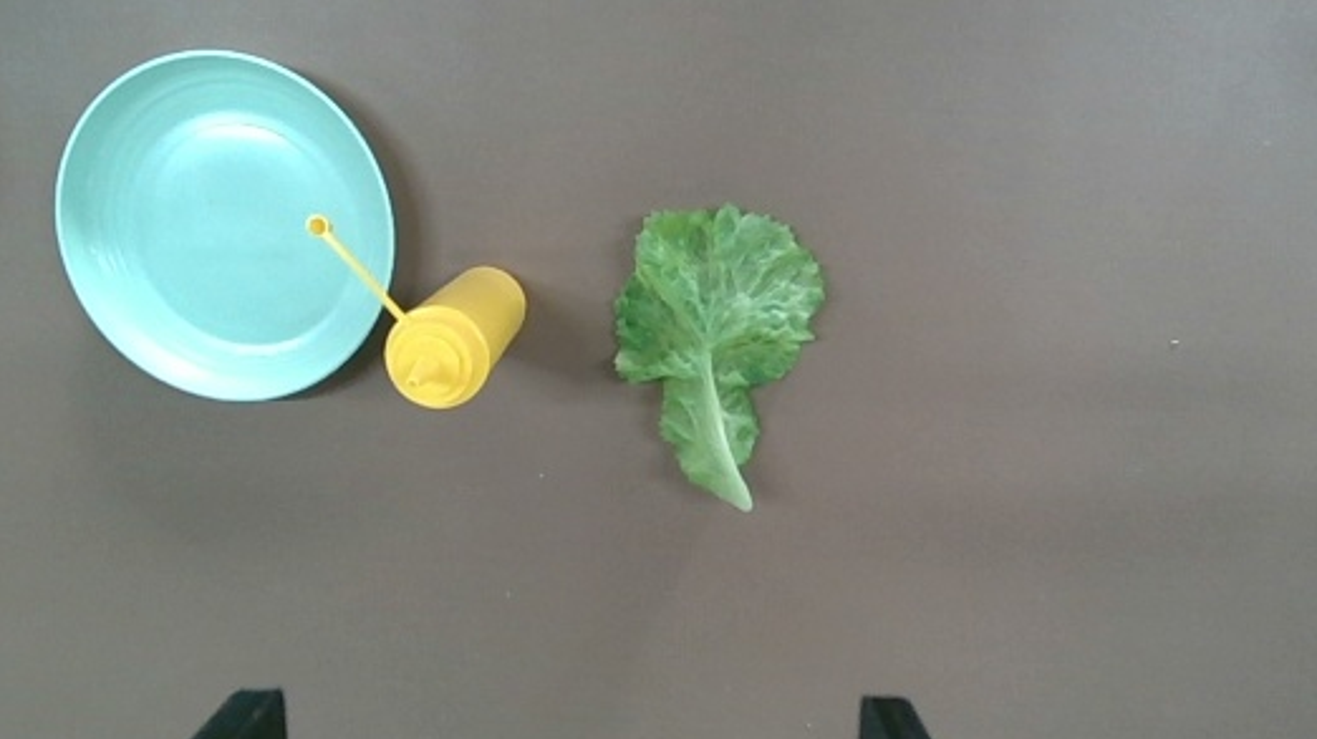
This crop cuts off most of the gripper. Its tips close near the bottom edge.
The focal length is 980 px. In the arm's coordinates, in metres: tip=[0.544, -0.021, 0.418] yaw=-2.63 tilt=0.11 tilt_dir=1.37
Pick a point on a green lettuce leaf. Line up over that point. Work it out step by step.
Green lettuce leaf: at (712, 321)
Where the gripper would land: (669, 330)
Gap right in the picture ≈ 0.024 m
Gap up in the picture ≈ 0.006 m
Picture right, in the arm's axes = (cos(yaw), sin(yaw)) = (cos(-2.63), sin(-2.63)) = (-0.872, -0.490)
Picture up, in the arm's axes = (-sin(yaw), cos(yaw)) = (0.490, -0.872)
Move = gap right × picture right + gap up × picture up = 0.024 × (-0.872, -0.490) + 0.006 × (0.490, -0.872) = (-0.018, -0.017) m
Goal = tip + move = (0.544, -0.021) + (-0.018, -0.017) = (0.526, -0.038) m
Distance to move = √((-0.018)² + (-0.017)²) = 0.025 m
Already lined up (within 0.02 m)? 0.025 ≥ 0.02, so no
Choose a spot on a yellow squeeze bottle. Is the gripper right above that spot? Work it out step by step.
Yellow squeeze bottle: at (452, 336)
Where the gripper would land: (669, 330)
Gap right in the picture ≈ -0.091 m
Gap up in the picture ≈ 0.020 m
Picture right, in the arm's axes = (cos(yaw), sin(yaw)) = (cos(-2.63), sin(-2.63)) = (-0.872, -0.490)
Picture up, in the arm's axes = (-sin(yaw), cos(yaw)) = (0.490, -0.872)
Move = gap right × picture right + gap up × picture up = -0.091 × (-0.872, -0.490) + 0.020 × (0.490, -0.872) = (0.089, 0.027) m
Goal = tip + move = (0.544, -0.021) + (0.089, 0.027) = (0.633, 0.006) m
Distance to move = √(0.089² + 0.027²) = 0.093 m
Lined up (within 0.02 m)? 0.093 ≥ 0.02, so no
